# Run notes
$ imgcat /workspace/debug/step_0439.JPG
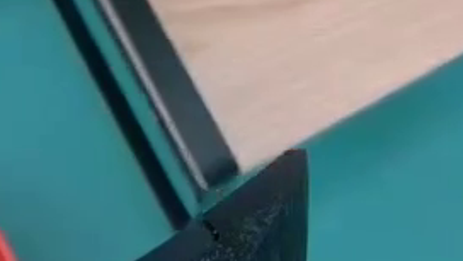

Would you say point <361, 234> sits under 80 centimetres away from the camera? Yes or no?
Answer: Yes
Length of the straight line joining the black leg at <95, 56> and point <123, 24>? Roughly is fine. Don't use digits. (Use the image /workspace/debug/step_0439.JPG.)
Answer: Nineteen centimetres
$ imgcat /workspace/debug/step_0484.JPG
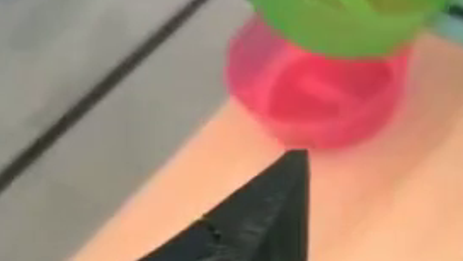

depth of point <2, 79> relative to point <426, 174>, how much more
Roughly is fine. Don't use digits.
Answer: One hundred seventy-four centimetres
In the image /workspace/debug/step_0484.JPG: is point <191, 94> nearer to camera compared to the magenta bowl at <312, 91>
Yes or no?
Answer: No
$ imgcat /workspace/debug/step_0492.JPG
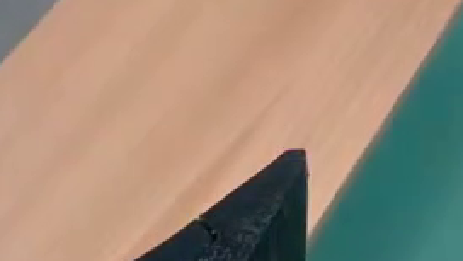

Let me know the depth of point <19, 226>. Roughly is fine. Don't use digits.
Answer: Twenty-eight centimetres
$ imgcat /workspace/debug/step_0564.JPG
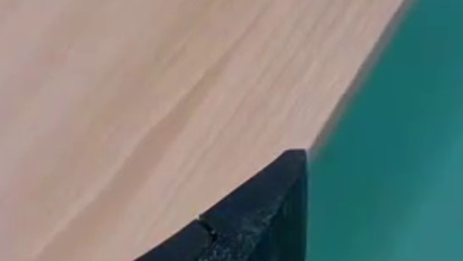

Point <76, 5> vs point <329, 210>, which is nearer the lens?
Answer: Point <76, 5>
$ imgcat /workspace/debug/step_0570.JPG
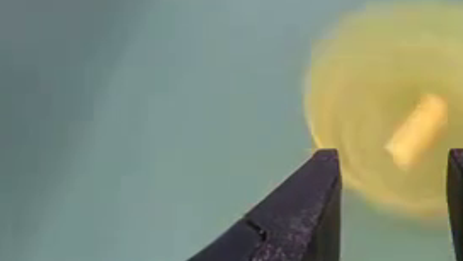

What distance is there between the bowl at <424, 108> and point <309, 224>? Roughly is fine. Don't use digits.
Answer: Twenty-six centimetres
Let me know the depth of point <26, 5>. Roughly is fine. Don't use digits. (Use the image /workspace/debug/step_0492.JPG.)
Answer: One hundred fifty-eight centimetres
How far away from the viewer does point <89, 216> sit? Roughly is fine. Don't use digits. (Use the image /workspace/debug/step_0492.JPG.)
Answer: Twenty-seven centimetres
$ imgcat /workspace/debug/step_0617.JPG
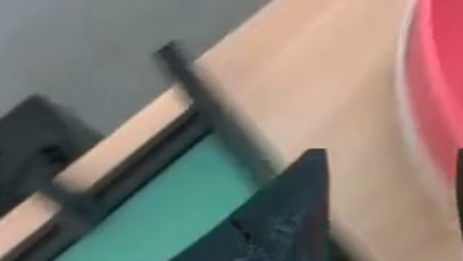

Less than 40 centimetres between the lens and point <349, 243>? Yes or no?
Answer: Yes
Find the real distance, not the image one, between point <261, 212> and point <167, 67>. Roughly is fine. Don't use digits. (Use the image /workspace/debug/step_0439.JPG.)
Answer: Ten centimetres
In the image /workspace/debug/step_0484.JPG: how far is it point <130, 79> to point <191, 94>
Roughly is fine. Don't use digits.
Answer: Twenty-five centimetres
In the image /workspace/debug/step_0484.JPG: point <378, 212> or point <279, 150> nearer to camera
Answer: Point <378, 212>
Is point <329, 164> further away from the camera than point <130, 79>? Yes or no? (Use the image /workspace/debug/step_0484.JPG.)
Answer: No
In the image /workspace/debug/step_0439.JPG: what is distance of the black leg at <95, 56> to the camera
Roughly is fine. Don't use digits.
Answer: Thirty-six centimetres
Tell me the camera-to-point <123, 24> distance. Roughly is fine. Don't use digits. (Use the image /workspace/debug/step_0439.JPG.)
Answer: Eighteen centimetres
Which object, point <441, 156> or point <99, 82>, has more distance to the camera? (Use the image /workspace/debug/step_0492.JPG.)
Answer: Point <441, 156>
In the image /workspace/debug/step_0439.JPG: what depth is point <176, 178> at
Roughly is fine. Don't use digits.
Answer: Thirty-four centimetres
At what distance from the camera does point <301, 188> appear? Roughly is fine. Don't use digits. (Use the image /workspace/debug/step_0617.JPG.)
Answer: Nine centimetres
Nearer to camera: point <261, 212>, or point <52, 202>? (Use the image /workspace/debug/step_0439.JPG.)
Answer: Point <261, 212>
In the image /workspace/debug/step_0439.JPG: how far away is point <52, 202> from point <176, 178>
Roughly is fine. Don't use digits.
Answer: Seven centimetres
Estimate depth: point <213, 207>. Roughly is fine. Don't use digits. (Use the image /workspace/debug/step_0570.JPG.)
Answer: Thirty-two centimetres
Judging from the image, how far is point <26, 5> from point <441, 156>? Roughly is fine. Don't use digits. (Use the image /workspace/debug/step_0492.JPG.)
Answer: One hundred forty-four centimetres
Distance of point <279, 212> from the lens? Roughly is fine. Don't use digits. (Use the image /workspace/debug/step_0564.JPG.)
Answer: Eight centimetres
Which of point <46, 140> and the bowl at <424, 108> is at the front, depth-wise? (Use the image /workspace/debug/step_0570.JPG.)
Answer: The bowl at <424, 108>
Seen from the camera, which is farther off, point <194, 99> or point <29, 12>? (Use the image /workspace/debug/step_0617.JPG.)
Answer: Point <29, 12>
